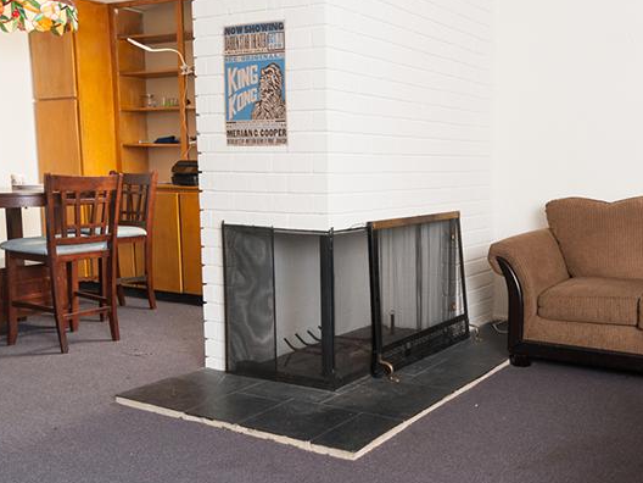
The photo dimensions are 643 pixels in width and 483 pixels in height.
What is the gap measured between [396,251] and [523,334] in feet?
2.50

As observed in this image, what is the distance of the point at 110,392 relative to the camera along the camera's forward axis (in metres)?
3.46

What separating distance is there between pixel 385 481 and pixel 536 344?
1355 millimetres

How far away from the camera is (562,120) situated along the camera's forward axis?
4065 millimetres

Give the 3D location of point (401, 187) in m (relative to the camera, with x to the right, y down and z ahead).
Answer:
(0.43, -0.28, 3.61)

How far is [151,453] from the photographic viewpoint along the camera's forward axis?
269cm

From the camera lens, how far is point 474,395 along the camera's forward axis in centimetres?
304

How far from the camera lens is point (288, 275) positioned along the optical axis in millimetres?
3385

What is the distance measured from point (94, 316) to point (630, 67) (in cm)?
389

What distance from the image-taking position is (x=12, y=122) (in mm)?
6374

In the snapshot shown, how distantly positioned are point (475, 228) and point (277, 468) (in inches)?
89.7

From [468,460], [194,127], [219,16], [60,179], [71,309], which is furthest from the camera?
[194,127]

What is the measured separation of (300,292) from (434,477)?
131 cm

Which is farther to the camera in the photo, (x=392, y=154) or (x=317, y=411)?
(x=392, y=154)

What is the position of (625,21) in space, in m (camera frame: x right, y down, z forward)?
(1.74, -1.27, 3.74)

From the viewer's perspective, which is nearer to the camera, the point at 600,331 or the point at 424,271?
the point at 600,331

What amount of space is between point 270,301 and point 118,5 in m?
3.85

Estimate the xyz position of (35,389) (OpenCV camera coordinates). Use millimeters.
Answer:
(-1254, 678, 3582)

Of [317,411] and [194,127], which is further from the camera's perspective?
[194,127]

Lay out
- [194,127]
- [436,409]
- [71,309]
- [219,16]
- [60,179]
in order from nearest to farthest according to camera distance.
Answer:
[436,409], [219,16], [60,179], [71,309], [194,127]

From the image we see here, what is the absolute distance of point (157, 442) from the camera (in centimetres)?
279

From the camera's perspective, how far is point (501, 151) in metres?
4.37

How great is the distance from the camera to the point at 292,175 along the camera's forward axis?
3260 millimetres
